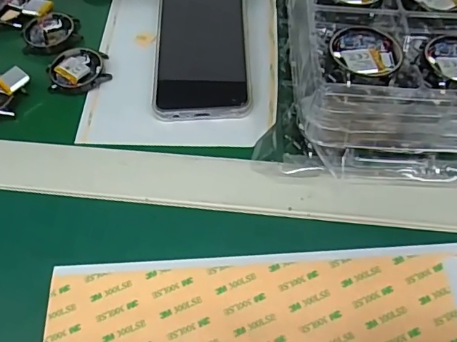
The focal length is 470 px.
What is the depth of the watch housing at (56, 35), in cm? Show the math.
Endpoints: (22, 37), (83, 37)
Real size ~ 5.5 cm
Size in pixels = 83 - 22 = 61 px
Distance = focal length * real size / size in pixels = 470 * 5.5 / 61 = 42.4 cm
